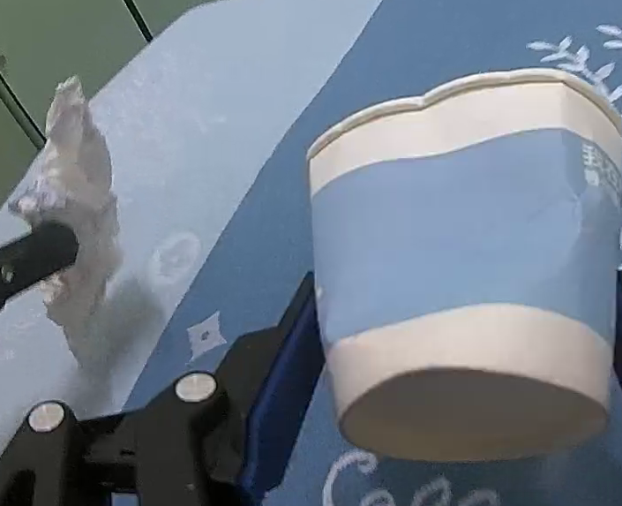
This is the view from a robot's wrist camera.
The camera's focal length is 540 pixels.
### Between the paper cup at (x=468, y=253) and point (x=165, y=185), which is further from where the shot was taken?
Point (x=165, y=185)

### Between point (x=380, y=361) and point (x=66, y=66), which is further from where the shot was taken?
Point (x=66, y=66)

### Between point (x=198, y=413) and point (x=313, y=0), which is further from where the shot was taken?
Point (x=313, y=0)

### what is distance of point (x=544, y=436) to the camera
About 9.2 cm

